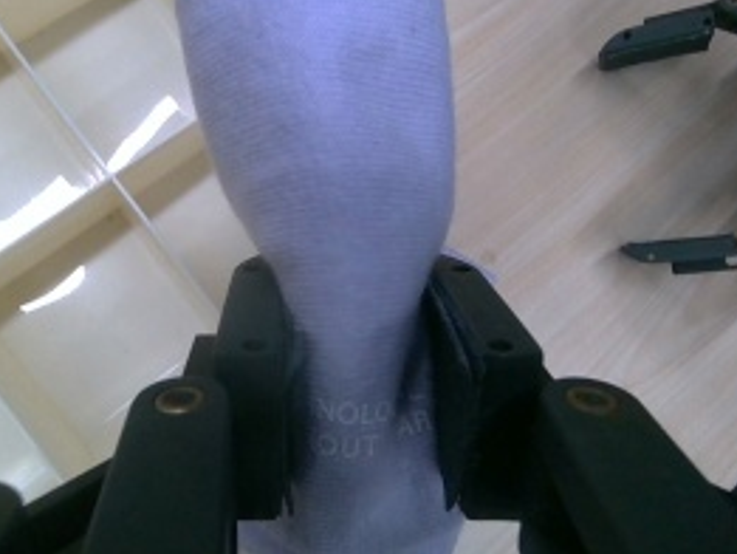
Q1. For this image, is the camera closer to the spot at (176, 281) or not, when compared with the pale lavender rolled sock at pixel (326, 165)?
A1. Nope.

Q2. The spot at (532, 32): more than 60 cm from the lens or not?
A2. Nope.

